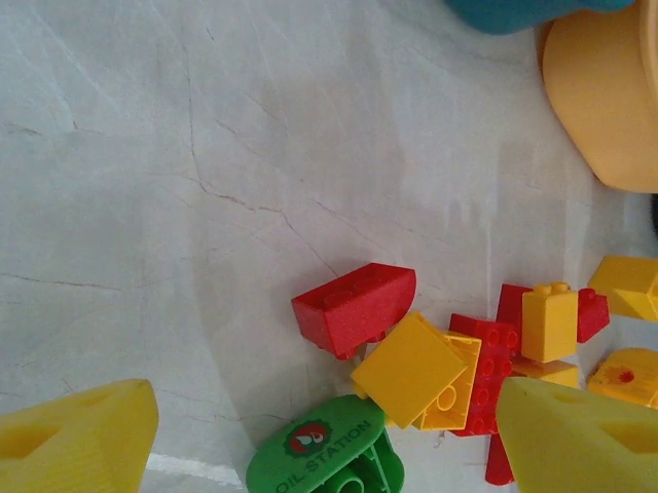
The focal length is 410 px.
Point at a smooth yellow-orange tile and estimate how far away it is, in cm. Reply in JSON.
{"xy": [409, 368], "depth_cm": 16.7}
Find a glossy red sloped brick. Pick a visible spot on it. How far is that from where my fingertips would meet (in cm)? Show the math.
Where the fingertips would meet: pixel (326, 400), depth ≈ 9.3 cm
Glossy red sloped brick: pixel (355, 308), depth ≈ 16.2 cm
Ahead = object depth - fingertip depth = 16.2 - 9.3 = 6.9 cm
Right of the fingertips ≈ 1.2 cm
Down from the fingertips ≈ -1.1 cm
Straight-line distance = √(ahead² + right² + down²) = √(6.9² + 1.2² + (-1.1)²) = 7.1 cm
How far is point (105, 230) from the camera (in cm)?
14.5
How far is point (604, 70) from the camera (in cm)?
21.6
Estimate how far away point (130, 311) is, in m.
0.151
